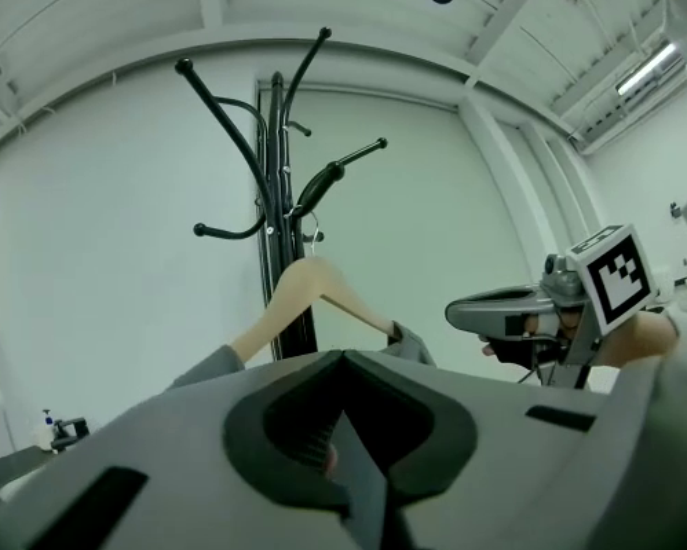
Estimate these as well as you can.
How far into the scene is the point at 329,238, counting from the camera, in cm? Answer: 86.1 cm.
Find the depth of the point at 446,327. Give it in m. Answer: 0.909 m.
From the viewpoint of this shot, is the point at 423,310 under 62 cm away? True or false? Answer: False.
